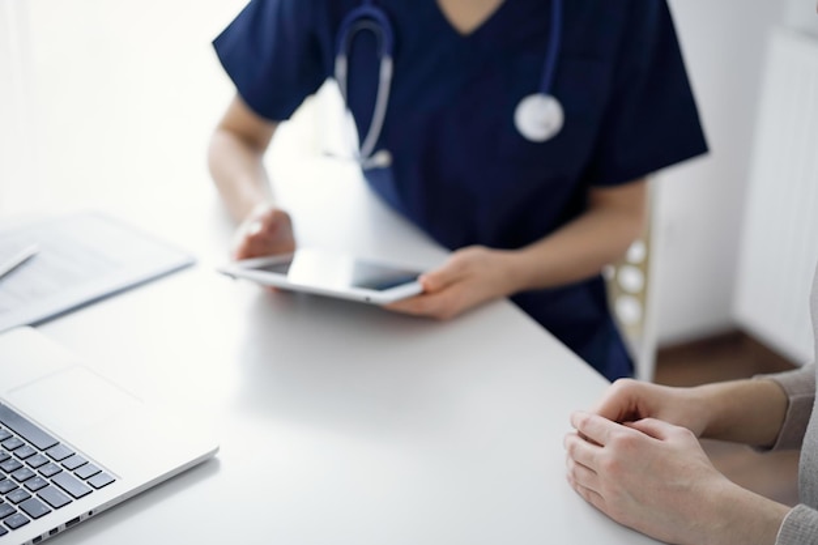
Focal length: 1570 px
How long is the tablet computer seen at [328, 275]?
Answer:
My estimate is 0.21 meters.
